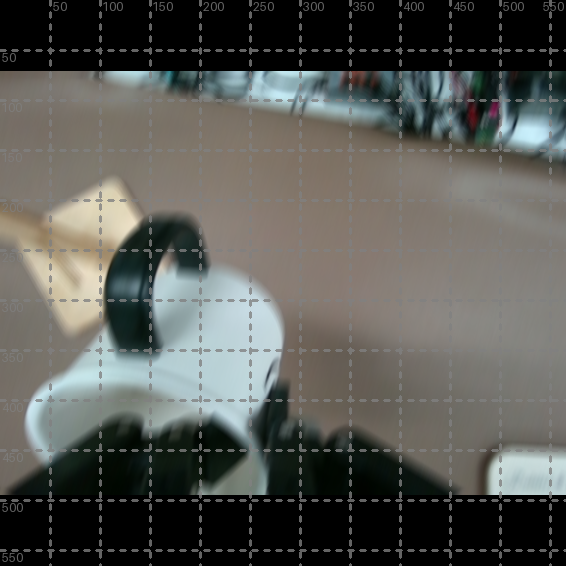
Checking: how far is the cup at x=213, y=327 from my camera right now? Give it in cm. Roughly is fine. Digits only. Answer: 14
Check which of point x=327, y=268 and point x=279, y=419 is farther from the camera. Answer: point x=327, y=268
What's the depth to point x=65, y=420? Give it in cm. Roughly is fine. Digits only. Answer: 14
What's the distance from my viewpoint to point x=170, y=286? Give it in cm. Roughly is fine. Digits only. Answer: 15
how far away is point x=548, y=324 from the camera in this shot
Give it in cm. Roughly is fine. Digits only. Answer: 51
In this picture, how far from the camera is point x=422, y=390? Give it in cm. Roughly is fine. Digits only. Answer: 49
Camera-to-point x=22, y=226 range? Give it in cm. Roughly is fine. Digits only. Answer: 32
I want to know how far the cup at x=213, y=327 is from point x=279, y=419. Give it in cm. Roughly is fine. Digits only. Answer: 4
